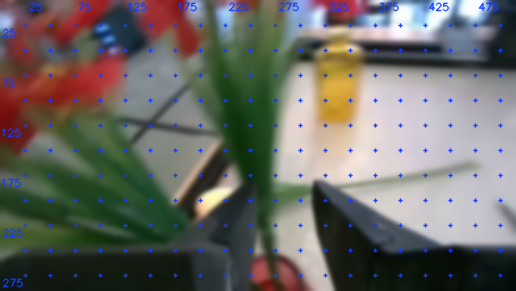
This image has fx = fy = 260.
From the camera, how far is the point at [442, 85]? Depth: 43.5 cm.
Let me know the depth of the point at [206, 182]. The camera is 34.1 cm from the point at [206, 182].
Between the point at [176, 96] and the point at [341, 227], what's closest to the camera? The closer one is the point at [341, 227].
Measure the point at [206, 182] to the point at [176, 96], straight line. I get 197.2 cm.
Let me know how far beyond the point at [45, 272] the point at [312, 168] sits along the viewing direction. 31.2 cm, approximately.
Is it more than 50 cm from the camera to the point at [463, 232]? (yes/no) no
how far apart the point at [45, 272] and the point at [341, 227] 6.7 cm
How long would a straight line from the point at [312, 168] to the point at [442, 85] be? Estimated: 28.4 cm.
